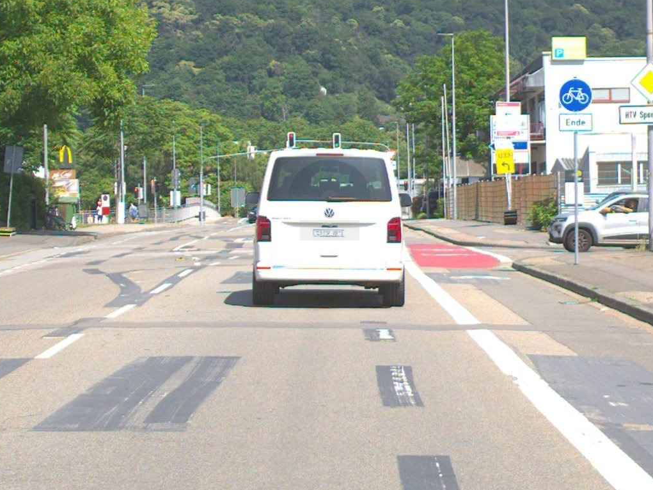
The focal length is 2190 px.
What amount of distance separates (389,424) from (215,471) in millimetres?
2438

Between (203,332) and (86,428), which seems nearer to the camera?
(86,428)

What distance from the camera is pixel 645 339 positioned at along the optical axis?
2230 cm

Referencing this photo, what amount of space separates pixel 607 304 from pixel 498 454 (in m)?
16.2

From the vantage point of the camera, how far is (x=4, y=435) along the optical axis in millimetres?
13532

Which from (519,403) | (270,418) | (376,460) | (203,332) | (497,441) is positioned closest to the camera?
(376,460)

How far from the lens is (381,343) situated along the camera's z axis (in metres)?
20.8

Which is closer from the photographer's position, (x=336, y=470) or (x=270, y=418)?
(x=336, y=470)

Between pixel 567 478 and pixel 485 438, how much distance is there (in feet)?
6.35

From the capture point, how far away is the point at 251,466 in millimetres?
12243

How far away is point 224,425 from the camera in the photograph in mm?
14021

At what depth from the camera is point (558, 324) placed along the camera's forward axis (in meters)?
24.4

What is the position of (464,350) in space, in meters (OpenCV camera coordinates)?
(1.27, 0.97, 20.29)

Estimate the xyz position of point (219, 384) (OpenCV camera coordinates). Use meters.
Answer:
(-0.82, 1.06, 16.77)

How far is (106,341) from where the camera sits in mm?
20877

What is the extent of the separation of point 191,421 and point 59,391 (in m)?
2.12

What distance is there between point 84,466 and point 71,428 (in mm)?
1835

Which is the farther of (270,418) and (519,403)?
(519,403)

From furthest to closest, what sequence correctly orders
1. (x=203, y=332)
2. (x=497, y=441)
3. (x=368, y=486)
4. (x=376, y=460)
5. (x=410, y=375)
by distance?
(x=203, y=332) > (x=410, y=375) > (x=497, y=441) > (x=376, y=460) > (x=368, y=486)

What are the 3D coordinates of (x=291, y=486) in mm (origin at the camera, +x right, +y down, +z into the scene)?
(-183, 1251, 11446)

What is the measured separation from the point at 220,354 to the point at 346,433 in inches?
231

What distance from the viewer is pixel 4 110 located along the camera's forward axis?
75.7 m

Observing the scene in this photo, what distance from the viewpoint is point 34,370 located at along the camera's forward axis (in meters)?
17.7
